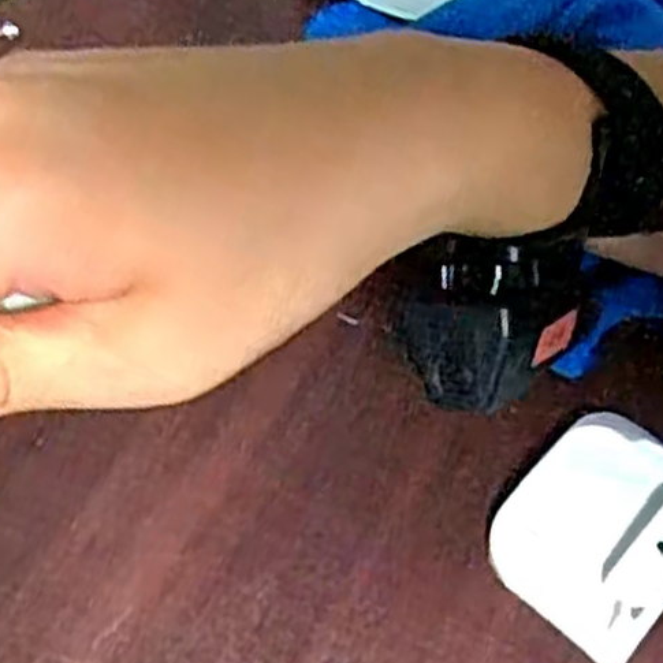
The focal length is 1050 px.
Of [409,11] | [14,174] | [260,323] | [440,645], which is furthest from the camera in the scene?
[409,11]

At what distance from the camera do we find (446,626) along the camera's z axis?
0.35 metres

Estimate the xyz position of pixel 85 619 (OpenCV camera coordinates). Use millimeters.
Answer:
(-76, 90, 349)

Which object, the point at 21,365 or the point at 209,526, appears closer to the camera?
the point at 21,365

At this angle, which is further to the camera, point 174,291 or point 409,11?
point 409,11

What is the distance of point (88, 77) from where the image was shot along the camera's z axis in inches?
8.25

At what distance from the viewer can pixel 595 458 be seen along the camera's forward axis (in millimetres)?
361

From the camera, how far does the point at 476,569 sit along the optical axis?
35.6 cm

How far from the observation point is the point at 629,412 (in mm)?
376

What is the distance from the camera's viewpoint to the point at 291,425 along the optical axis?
381 millimetres

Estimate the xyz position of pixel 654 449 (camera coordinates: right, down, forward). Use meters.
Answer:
(0.113, 0.041, 0.363)

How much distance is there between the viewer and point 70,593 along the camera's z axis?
1.163 feet

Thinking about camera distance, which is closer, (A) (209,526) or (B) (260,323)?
(B) (260,323)

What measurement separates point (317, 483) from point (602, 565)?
0.10 meters

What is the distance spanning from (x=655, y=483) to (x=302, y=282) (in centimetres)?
19.7

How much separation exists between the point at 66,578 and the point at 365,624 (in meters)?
0.10

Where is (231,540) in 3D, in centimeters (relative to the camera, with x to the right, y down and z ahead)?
(-3.2, 6.9, 36.4)

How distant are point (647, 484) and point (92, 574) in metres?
0.19

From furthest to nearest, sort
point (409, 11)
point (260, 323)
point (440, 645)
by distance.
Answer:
1. point (409, 11)
2. point (440, 645)
3. point (260, 323)

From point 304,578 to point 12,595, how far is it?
0.300 ft

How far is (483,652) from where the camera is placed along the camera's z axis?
1.120ft

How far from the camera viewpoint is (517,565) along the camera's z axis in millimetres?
349
